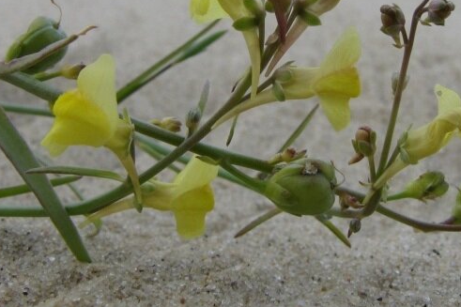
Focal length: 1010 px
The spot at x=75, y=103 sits 9.9 cm from the camera.
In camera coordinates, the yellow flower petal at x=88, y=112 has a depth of 10.0 cm.
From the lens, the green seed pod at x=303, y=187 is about 10.3 cm away.
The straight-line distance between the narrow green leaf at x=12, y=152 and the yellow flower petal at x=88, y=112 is 1.5 cm.
